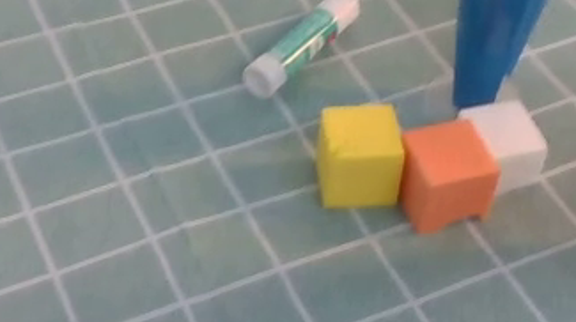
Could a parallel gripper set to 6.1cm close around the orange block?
yes
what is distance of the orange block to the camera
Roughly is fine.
approximately 50cm
